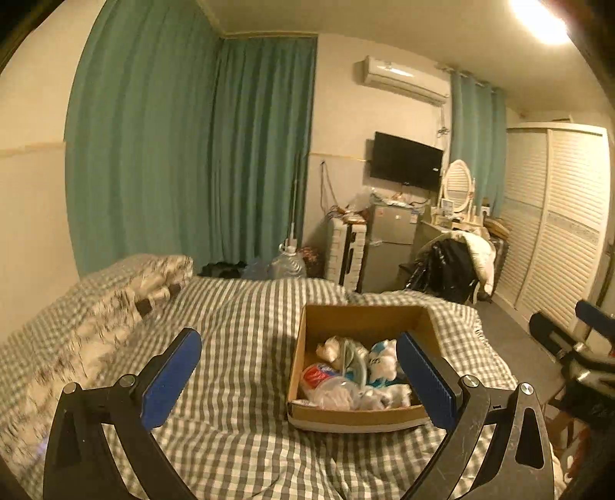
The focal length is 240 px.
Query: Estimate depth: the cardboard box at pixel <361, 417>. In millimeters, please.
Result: Looks like 233mm.
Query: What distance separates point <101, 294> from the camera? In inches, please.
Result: The depth is 15.9in.
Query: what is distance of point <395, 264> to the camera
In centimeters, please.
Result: Roughly 189.7cm.
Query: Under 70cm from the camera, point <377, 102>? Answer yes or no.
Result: No.
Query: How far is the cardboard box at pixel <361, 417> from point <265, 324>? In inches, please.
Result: They're about 9.8in apart.
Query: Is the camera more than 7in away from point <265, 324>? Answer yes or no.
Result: Yes.
